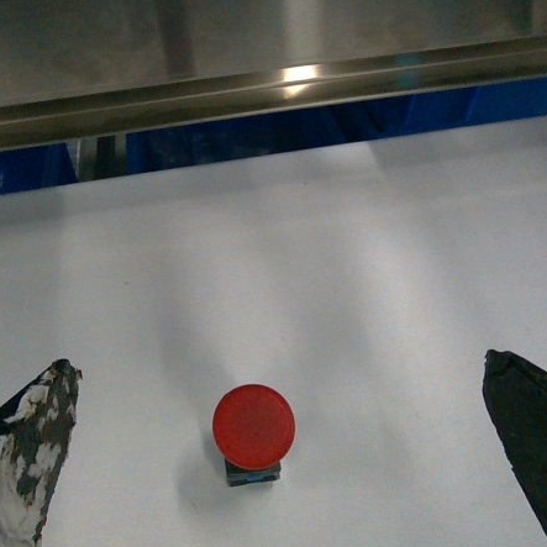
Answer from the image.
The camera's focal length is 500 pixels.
**Estimate the red button's real width, not how big it looks in the image. Answer in cm.**
Best guess: 3.8 cm.

